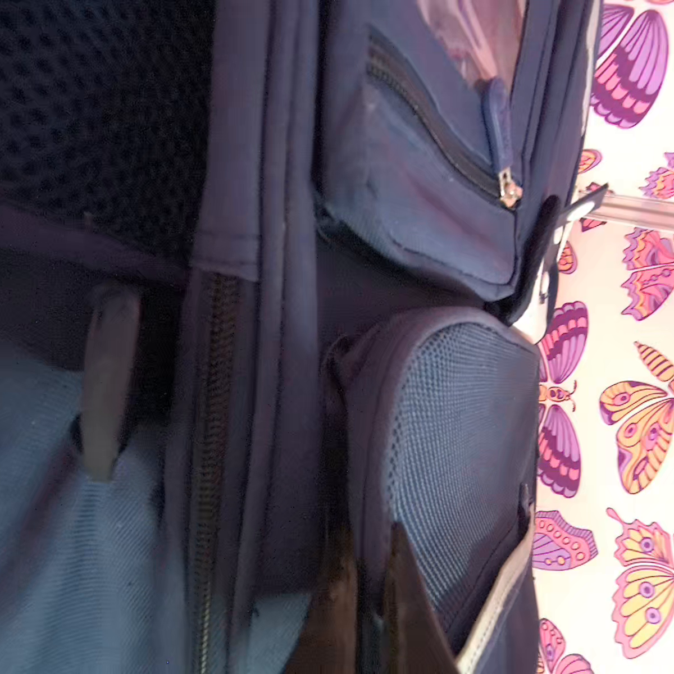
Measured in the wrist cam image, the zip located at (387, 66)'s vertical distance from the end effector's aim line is 9.8 centimetres up.
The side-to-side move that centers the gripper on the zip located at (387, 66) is 0.5 centimetres to the right.
